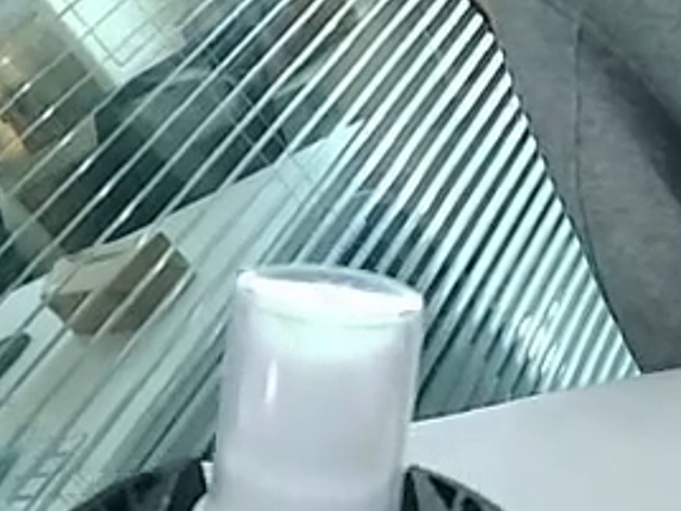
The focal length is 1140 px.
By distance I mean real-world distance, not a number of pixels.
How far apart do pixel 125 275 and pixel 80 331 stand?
0.210 feet

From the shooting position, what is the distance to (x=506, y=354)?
112.9 centimetres

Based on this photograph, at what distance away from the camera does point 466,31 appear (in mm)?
1226

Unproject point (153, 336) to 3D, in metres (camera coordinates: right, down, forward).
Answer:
(-0.147, 0.064, 0.896)

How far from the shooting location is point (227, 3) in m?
1.032

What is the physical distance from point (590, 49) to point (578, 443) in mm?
165

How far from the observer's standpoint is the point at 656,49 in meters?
0.458

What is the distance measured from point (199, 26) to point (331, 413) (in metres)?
0.920

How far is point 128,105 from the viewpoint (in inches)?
36.89

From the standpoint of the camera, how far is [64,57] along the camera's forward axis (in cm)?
91.0

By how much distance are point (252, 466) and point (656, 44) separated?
37.8cm

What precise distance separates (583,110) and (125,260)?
48.6 centimetres

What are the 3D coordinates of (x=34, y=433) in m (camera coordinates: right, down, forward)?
(-0.219, 0.127, 0.811)

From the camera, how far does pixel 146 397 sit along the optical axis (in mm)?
875

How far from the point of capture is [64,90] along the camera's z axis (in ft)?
2.959

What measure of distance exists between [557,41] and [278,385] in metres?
0.392

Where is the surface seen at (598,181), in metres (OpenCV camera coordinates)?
(0.116, -0.033, 0.519)

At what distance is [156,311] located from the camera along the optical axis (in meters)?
0.903
